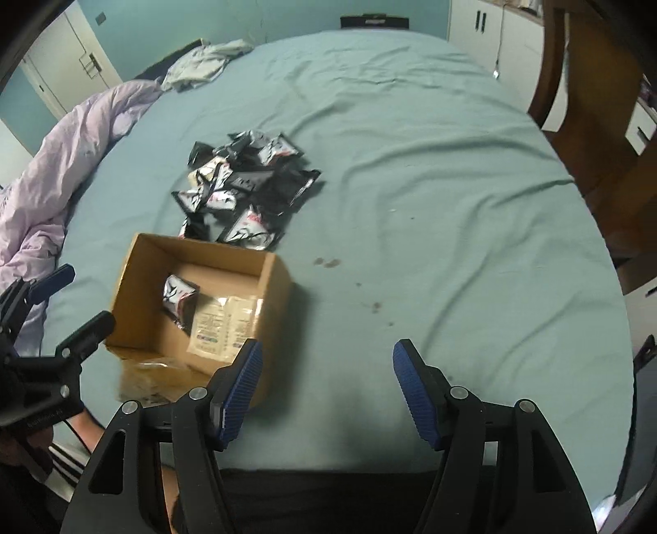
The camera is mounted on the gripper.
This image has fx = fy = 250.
Q: Say whether the point at (228, 75) sits closer to the lens than the point at (492, 195) does. Return a boolean.
A: False
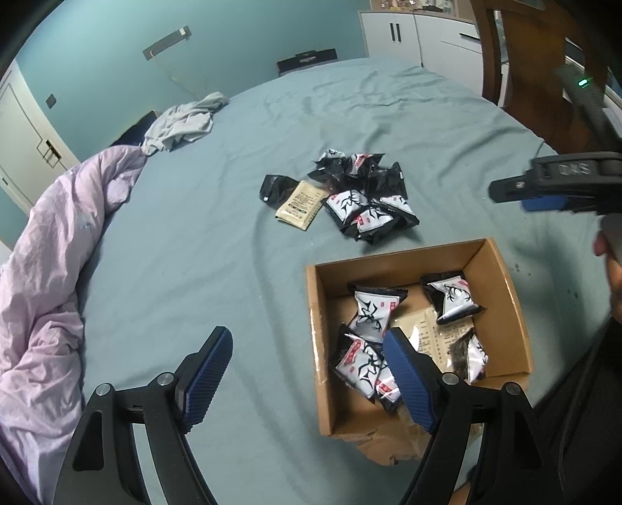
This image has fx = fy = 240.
Q: Say whether the point at (313, 312) sits closer to the lens than the point at (294, 97) does. Return a boolean.
A: True
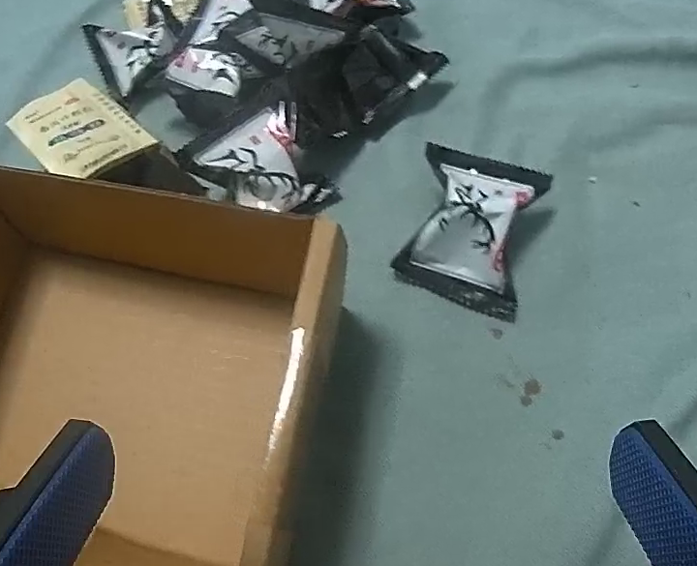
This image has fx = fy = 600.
Q: Say whether the point at (85, 250) sits closer to the lens than the point at (663, 55) does. Return a boolean.
A: True
